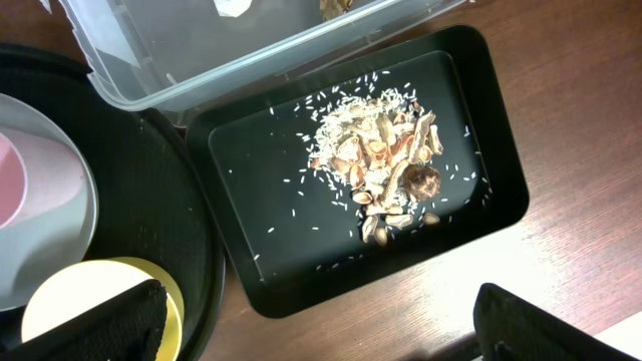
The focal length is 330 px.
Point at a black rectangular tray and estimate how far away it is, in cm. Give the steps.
Pixel: (313, 265)
Edge pixels: (218, 224), (506, 119)
Size in pixels = sqrt((506 - 218)^2 + (224 - 119)^2) = 307 px
Actual size ≈ 27.6 cm
Depth = focal length * actual size / size in pixels = 330 * 27.6 / 307 = 29.7 cm
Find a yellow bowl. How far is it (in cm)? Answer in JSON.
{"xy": [92, 281], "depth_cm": 25.6}
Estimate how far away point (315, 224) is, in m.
0.32
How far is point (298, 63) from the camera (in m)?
0.28
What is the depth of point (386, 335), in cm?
33.6
